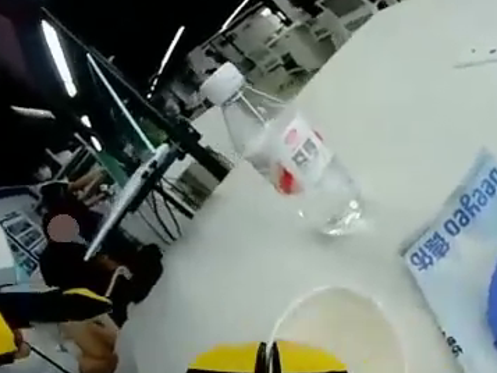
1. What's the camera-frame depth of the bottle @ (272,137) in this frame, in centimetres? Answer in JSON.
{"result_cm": 21.1}
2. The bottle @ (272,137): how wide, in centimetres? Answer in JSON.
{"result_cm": 5.5}
